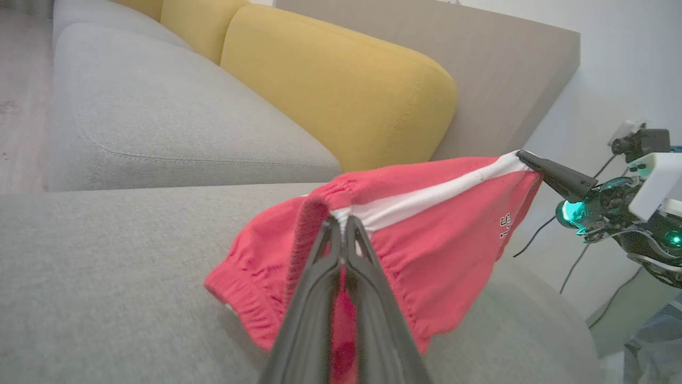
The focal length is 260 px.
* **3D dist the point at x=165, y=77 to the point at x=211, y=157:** 35 cm
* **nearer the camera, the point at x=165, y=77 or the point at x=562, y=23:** The point at x=165, y=77
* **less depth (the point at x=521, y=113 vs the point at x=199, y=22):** The point at x=521, y=113
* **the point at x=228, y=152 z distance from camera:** 48 cm
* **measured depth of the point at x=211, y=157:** 46 cm
